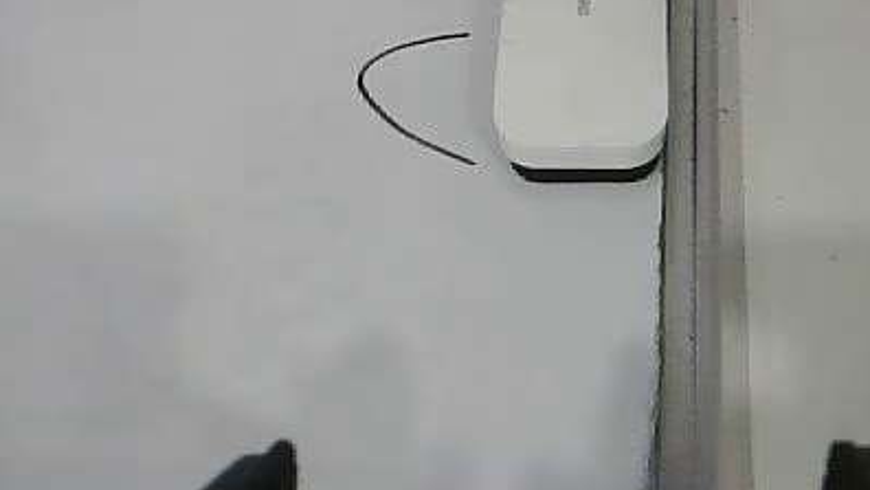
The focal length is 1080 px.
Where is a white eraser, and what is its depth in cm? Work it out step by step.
Location: (583, 49)
Edges: (499, 46), (666, 46)
Span in the image = 666 - 499 = 167 px
Physical span: about 6.0 cm
Distance from the camera = focal length * physical span / span in the image = 1080 * 6.0 / 167 = 38.8 cm
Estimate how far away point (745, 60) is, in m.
0.41
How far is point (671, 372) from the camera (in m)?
0.33
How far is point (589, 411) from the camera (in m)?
0.32
